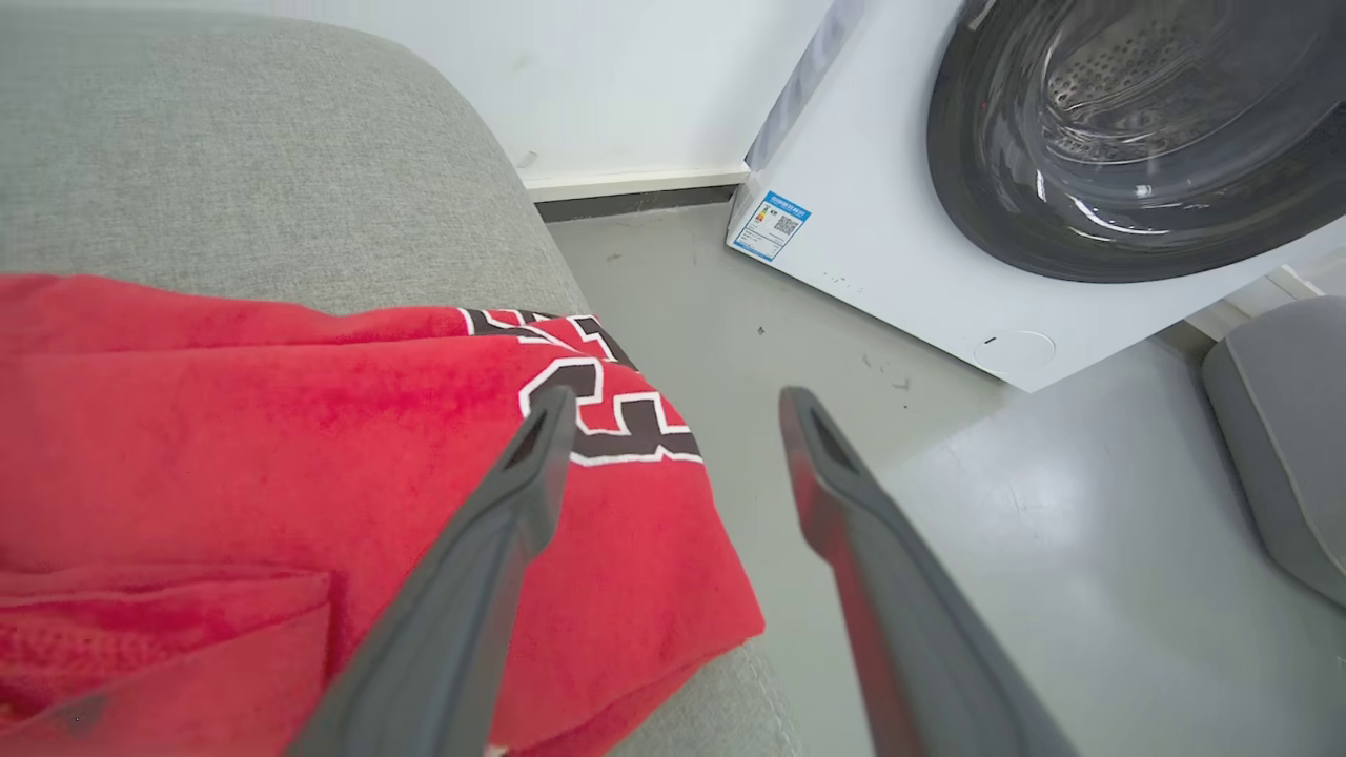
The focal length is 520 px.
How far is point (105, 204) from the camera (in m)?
0.161
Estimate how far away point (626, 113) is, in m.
0.614
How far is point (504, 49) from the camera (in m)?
0.485
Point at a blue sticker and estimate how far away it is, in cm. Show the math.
Pixel: (771, 225)
Edge pixels: (748, 255), (790, 202)
Apparent size = sqrt((790 - 748)^2 + (255 - 202)^2) = 68 px
Physical size: about 9.6 cm
Distance from the camera = focal length * physical size / apparent size = 520 * 9.6 / 68 = 73.4 cm
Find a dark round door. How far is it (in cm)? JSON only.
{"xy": [1136, 126], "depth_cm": 53.4}
